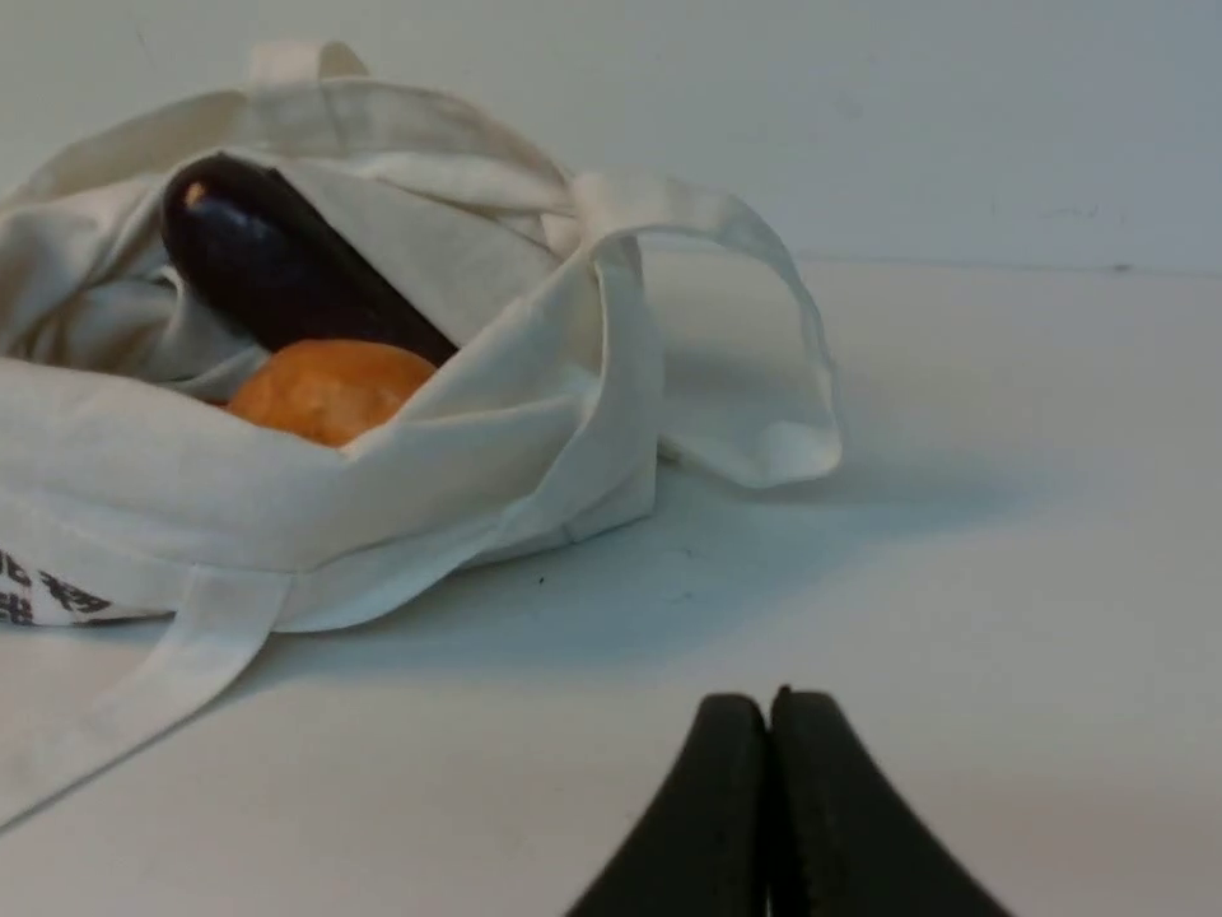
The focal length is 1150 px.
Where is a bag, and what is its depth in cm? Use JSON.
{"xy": [110, 504], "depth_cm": 28.2}
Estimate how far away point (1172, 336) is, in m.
0.483
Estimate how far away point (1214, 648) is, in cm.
33.0
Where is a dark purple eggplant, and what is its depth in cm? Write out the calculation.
Position in the image: (267, 265)
Opposite edges: (248, 332), (341, 237)
Size in the image = √((341 - 248)² + (332 - 237)²) = 133 px
Physical size ≈ 4.0 cm
Distance = focal length × physical size / size in the image = 1150 × 4.0 / 133 = 34.6 cm
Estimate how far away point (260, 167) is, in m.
0.347
